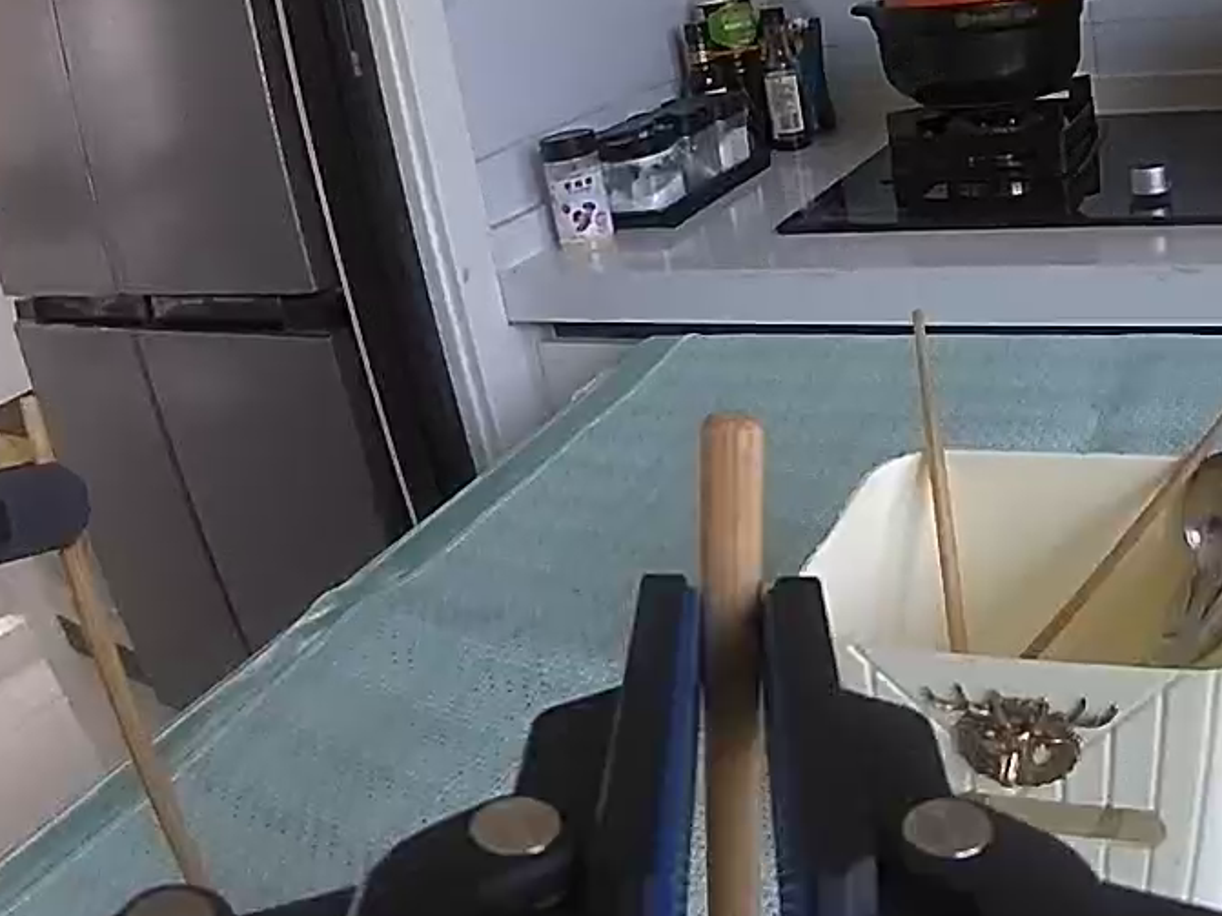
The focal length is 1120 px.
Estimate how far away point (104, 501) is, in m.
1.539
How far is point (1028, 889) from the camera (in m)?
0.065
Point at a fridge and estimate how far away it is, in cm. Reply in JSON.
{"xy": [128, 106], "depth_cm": 116.2}
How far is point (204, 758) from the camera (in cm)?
50.1
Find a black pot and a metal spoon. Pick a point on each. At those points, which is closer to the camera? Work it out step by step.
Black pot: at (1018, 48), depth ≈ 101.6 cm
Metal spoon: at (1221, 508), depth ≈ 37.4 cm
Comparison: 37.4 < 101.6
Closer: metal spoon
